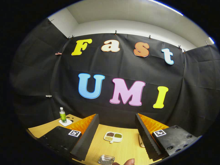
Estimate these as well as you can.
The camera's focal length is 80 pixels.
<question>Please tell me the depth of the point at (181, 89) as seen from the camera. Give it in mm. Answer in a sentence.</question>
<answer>The distance between the lens and the point at (181, 89) is 633 millimetres.</answer>
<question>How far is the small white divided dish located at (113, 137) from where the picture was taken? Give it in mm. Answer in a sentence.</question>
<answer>From the look of it, the small white divided dish located at (113, 137) is 481 millimetres from the camera.</answer>
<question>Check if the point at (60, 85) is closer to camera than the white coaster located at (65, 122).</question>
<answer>No</answer>
